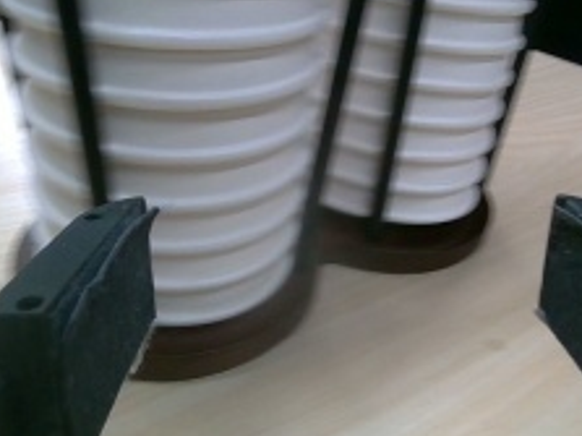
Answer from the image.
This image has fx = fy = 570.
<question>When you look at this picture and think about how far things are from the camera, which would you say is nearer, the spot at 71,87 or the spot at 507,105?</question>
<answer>spot at 71,87</answer>
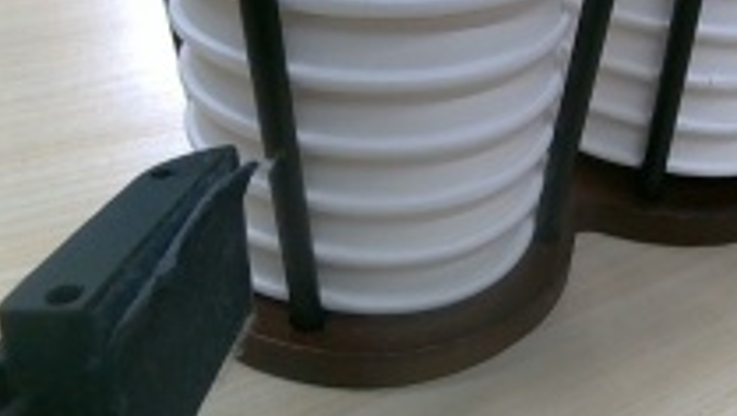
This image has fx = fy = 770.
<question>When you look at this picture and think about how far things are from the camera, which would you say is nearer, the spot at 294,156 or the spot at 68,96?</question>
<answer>spot at 294,156</answer>
